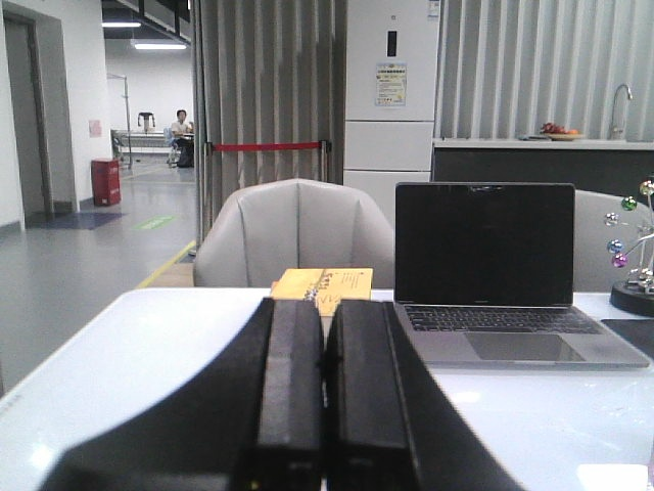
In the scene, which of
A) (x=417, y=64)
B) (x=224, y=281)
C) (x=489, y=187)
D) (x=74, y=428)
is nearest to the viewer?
(x=74, y=428)

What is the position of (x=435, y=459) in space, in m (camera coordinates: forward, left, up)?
(0.069, -0.015, -0.032)

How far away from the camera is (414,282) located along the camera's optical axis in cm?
84.4

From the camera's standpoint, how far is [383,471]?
7.0 cm

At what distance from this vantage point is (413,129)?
10.847 feet

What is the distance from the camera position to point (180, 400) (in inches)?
2.99

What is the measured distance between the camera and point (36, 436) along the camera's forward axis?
19.52 inches

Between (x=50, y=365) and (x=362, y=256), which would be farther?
(x=362, y=256)

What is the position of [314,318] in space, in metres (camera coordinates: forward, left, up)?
(0.110, 0.003, -0.021)

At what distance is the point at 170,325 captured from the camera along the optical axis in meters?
0.761

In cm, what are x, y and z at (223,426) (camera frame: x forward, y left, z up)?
(7.2, 1.5, -2.9)

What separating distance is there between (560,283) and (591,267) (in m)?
0.325

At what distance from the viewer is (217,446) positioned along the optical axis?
0.067 meters

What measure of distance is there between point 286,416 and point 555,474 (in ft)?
1.556

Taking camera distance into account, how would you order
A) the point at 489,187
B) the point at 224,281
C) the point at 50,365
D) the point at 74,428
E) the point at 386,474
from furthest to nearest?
the point at 224,281
the point at 489,187
the point at 50,365
the point at 74,428
the point at 386,474

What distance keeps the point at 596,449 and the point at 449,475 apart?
521mm

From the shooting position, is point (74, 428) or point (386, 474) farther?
point (74, 428)

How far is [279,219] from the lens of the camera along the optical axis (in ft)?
3.932

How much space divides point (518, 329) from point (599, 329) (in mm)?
122

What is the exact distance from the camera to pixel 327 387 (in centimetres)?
8.9

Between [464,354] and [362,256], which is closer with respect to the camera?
[464,354]

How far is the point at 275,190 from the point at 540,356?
73.3 cm

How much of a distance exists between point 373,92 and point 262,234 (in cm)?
231.7
